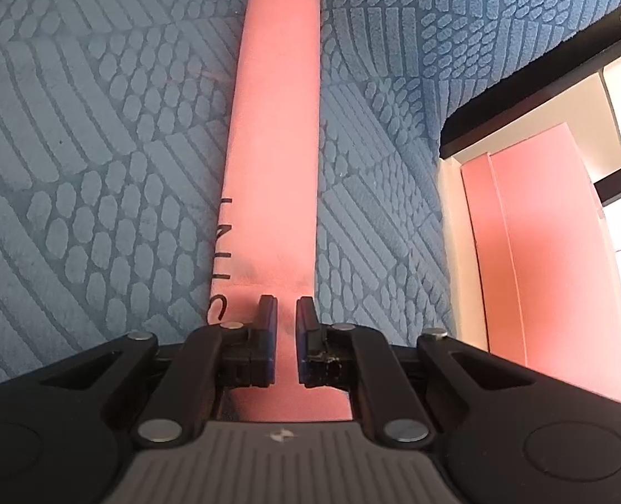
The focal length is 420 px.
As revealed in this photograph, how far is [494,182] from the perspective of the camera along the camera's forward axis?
0.459 metres

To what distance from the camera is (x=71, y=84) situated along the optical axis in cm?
15.0

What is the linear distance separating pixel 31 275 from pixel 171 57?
137mm

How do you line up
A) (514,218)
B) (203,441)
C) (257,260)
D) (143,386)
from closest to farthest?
(203,441) < (143,386) < (257,260) < (514,218)

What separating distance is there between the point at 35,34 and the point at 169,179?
9.7 cm

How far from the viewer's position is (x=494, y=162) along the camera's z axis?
460mm

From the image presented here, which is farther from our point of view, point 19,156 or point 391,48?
point 391,48

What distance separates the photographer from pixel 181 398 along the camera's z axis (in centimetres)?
7.0

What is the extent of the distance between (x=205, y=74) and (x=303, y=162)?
8.3 cm

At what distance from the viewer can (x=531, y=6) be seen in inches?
9.53

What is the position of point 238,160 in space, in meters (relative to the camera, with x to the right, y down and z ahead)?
(-0.031, -0.040, 0.176)

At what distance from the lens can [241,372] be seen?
0.327ft

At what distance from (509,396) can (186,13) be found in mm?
245

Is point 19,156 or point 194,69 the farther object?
point 194,69

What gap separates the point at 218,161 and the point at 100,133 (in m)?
0.062

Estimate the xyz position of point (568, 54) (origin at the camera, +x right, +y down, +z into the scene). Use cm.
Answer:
(27.6, -19.7, 33.6)

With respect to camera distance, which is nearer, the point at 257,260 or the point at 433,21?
the point at 257,260

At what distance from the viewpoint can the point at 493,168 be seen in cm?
46.0

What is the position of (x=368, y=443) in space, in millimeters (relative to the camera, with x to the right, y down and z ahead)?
(10, 30, 61)

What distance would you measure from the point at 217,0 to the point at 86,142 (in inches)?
5.64

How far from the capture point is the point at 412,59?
0.289m

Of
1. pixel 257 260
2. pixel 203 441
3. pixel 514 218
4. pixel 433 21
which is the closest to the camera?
pixel 203 441

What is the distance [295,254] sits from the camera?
0.561ft
